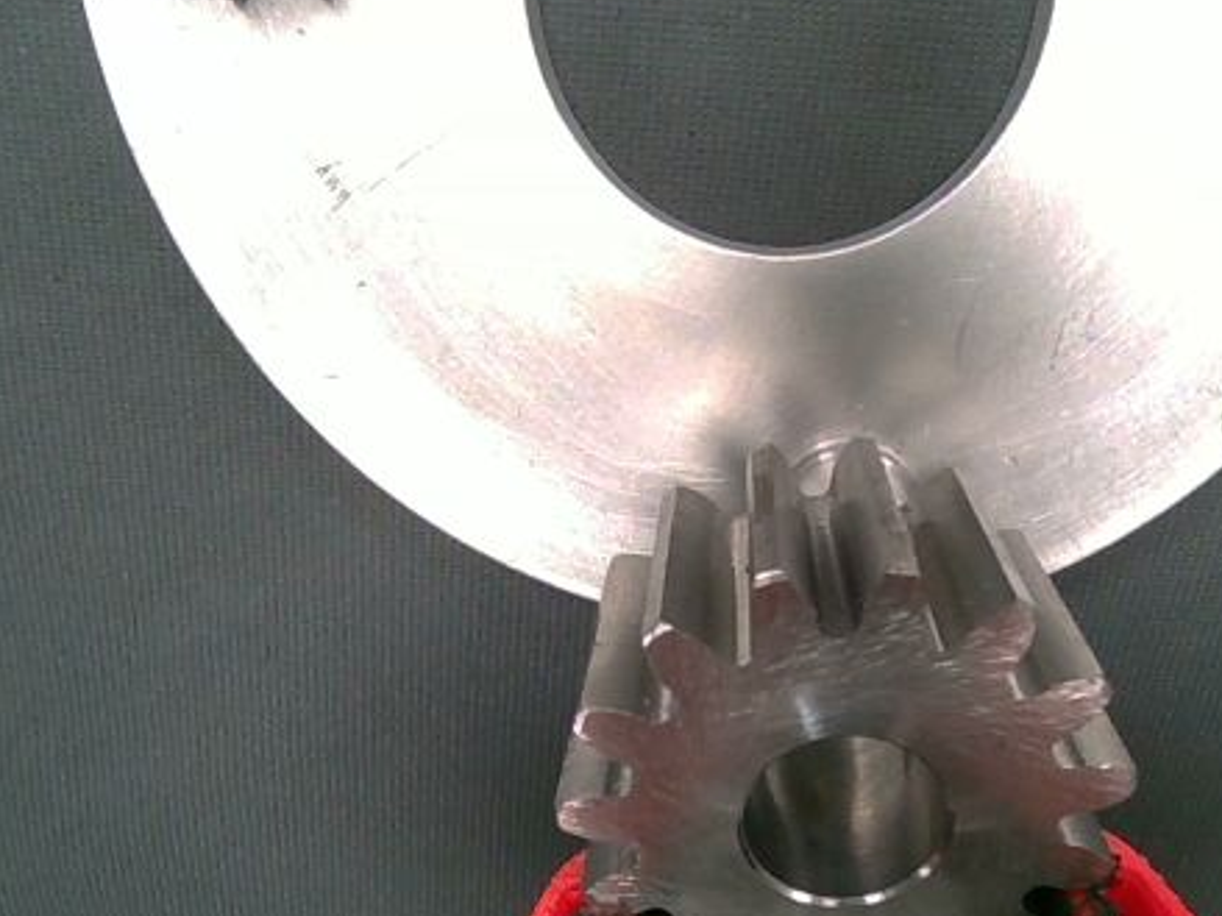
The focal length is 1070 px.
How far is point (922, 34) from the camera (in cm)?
10.6
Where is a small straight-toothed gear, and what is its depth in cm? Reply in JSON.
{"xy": [769, 650], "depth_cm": 7.0}
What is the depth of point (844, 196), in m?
0.112
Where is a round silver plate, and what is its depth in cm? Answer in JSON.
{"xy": [1220, 160], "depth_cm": 10.5}
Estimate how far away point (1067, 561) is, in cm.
12.2
